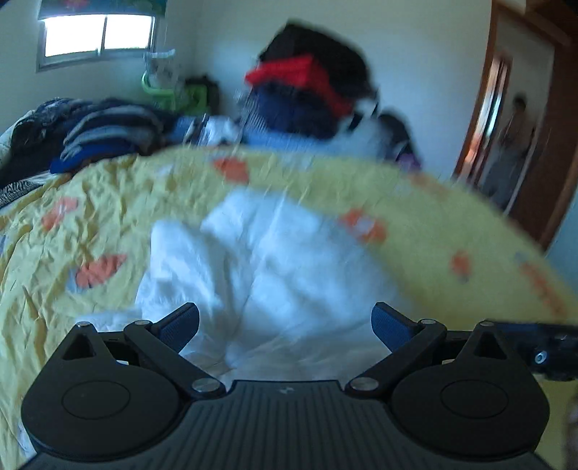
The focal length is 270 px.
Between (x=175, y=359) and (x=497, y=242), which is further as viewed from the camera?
(x=497, y=242)

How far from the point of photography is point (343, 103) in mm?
1586

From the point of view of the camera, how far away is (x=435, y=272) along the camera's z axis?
0.394 metres

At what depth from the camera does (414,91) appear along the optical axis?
1.730 metres

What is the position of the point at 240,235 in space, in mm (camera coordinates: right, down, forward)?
(-41, -6, 246)

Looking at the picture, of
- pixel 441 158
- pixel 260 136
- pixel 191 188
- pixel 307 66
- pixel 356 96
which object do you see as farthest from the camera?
pixel 441 158

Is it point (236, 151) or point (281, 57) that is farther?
point (281, 57)

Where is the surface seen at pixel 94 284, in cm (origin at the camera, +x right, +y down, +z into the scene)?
(-23.7, 5.2, 27.1)

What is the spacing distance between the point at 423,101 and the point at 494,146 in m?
1.965

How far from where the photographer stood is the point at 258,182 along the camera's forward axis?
21.91 inches

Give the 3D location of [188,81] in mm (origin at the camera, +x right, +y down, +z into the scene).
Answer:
(-918, -1502, 2105)

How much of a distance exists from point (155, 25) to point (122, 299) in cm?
257.8

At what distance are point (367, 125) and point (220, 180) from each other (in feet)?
4.818

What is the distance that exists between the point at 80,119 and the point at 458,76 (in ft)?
7.859

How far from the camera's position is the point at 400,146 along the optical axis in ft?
5.764

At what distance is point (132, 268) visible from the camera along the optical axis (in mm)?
306

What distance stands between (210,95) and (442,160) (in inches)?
84.81

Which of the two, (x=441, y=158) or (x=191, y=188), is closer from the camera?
(x=191, y=188)

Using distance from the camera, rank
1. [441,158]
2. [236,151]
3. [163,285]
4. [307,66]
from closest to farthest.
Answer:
[163,285]
[236,151]
[307,66]
[441,158]

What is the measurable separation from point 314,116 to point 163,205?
1.314 m

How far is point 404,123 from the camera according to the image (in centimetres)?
184.5

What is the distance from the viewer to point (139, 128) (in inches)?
22.24

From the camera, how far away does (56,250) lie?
0.930 feet
